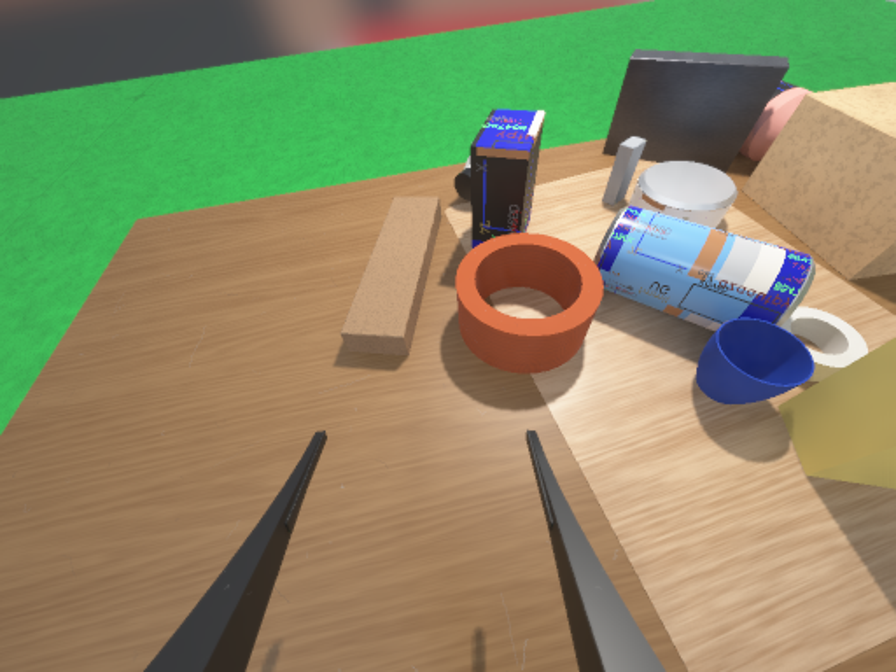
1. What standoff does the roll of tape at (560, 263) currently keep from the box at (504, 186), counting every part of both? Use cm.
2 cm
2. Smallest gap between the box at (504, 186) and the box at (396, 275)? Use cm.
4 cm
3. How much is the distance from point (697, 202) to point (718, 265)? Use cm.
12 cm
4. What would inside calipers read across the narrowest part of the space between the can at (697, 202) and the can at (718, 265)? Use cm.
5 cm
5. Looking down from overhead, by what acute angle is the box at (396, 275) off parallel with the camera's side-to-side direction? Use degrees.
83 deg
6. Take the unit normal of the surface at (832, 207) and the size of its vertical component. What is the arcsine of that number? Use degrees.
0 deg
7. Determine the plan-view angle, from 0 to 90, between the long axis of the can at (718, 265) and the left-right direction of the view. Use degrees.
36 deg
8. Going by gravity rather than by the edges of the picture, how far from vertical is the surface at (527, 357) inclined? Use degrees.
0 deg
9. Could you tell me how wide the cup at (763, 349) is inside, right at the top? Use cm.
5 cm
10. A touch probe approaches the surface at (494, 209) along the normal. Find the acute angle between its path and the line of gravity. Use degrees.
90 deg
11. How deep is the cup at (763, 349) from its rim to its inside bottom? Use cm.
4 cm
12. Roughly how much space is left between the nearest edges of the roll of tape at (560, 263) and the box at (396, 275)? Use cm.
4 cm
